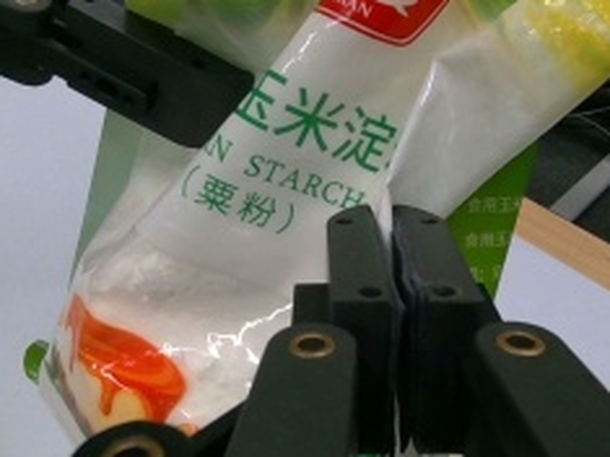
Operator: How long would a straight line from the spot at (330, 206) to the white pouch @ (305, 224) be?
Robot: 0.6 cm
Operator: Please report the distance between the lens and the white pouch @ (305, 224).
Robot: 11.2 cm
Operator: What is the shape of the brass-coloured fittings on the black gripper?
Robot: The brass-coloured fittings are round and ring-shaped.
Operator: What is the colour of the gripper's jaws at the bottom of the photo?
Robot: Black.
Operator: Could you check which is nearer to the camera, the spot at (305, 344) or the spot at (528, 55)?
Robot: The spot at (305, 344)
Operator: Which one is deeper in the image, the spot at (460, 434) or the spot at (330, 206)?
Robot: The spot at (330, 206)
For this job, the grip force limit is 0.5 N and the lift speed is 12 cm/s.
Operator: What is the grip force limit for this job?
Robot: 0.5 N.
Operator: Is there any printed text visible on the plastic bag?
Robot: Yes, printed text is visible on the plastic bag.
